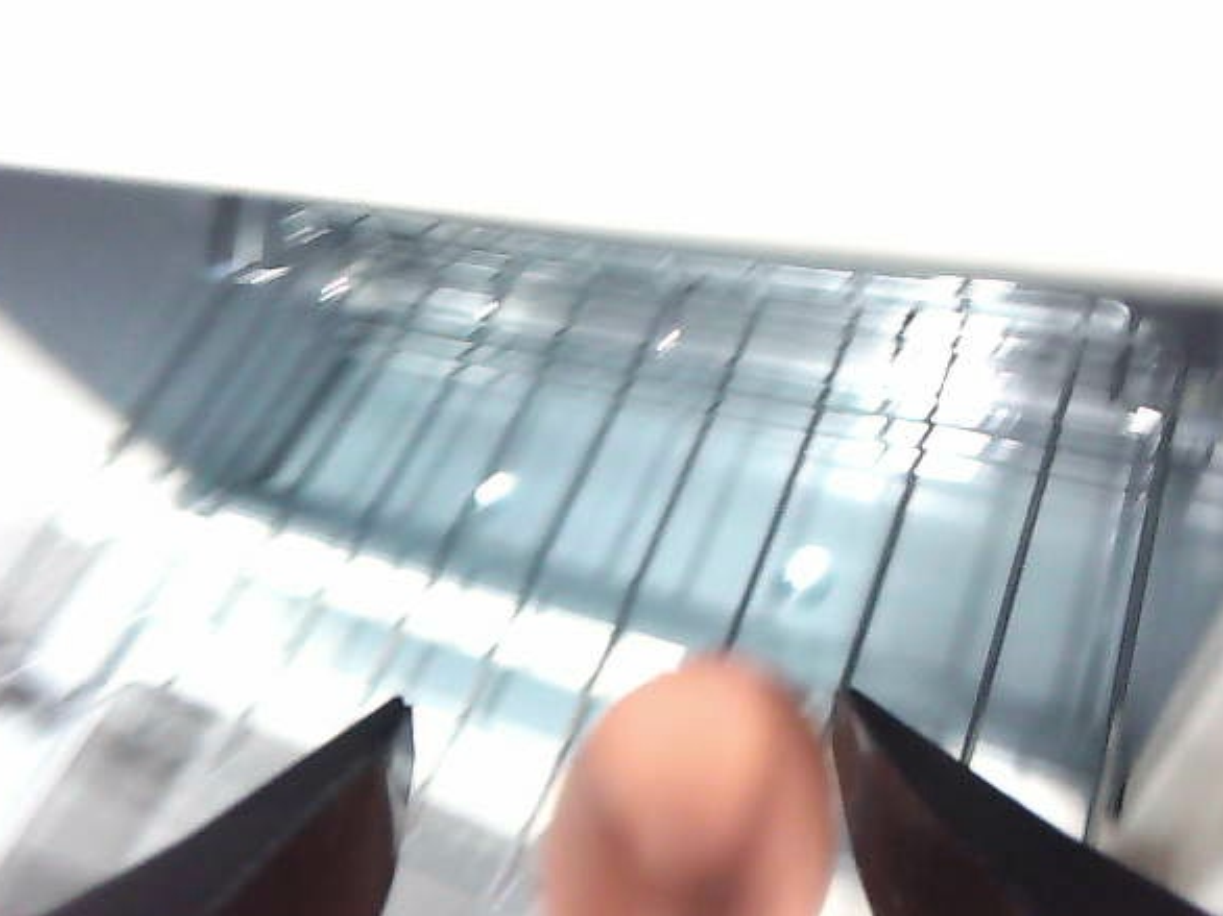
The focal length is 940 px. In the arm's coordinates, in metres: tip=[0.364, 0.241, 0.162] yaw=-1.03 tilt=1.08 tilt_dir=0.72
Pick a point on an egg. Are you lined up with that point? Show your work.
Egg: at (689, 825)
Spot straight below the gripper: (658, 764)
Offset right in the picture ≈ 0.004 m
Offset up in the picture ≈ -0.009 m
Picture right, in the arm's axes = (cos(yaw), sin(yaw)) = (cos(-1.03), sin(-1.03)) = (0.515, -0.857)
Picture up, in the arm's axes = (-sin(yaw), cos(yaw)) = (0.857, 0.515)
Move = offset right × picture right + offset up × picture up = 0.004 × (0.515, -0.857) + (-0.009) × (0.857, 0.515) = (-0.006, -0.008) m
Target = tip + move = (0.364, 0.241) + (-0.006, -0.008) = (0.358, 0.233) m
Distance to move = √((-0.006)² + (-0.008)²) = 0.010 m
Lined up (within 0.02 m)? 0.010 < 0.02, so yes
